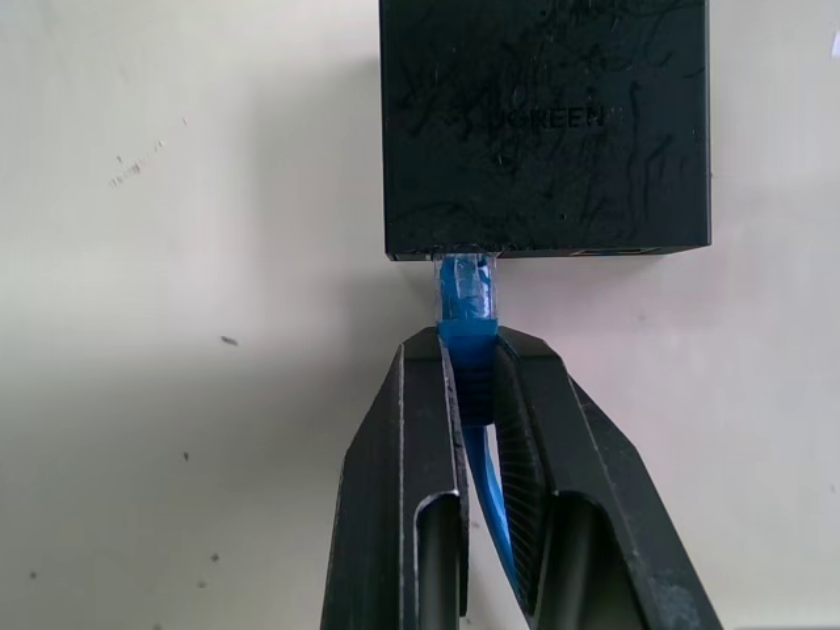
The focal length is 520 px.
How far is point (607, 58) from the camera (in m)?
0.081
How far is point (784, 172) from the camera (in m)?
0.101
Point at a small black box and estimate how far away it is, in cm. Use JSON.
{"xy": [546, 121], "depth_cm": 8.2}
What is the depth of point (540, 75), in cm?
8.2
